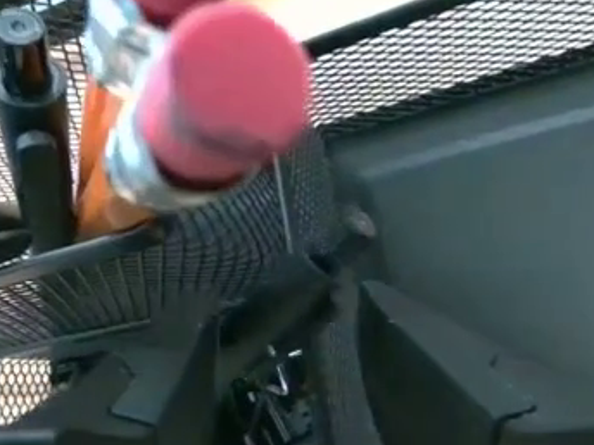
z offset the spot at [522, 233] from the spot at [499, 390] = 77 millimetres
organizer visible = yep
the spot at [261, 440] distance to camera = 148 millimetres
